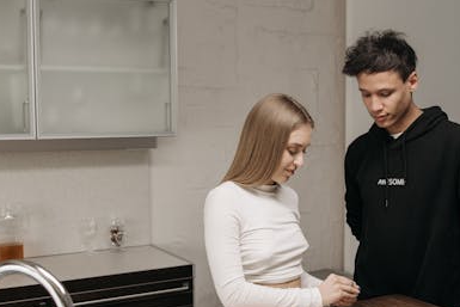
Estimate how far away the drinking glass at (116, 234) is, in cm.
331.1
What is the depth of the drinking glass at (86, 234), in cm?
327.1
